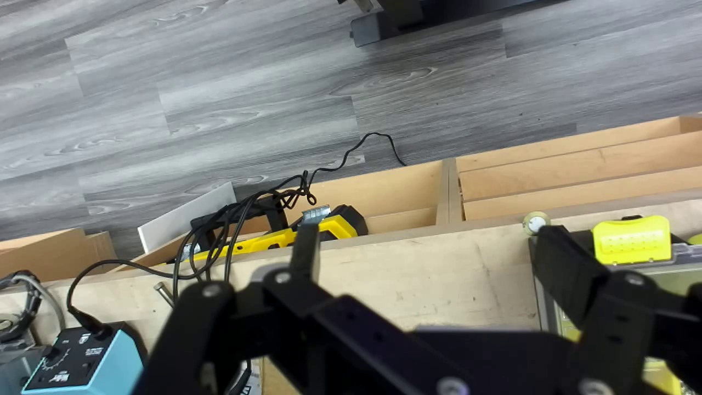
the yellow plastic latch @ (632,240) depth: 29.0 centimeters
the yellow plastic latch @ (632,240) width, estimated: 3.3 centimeters
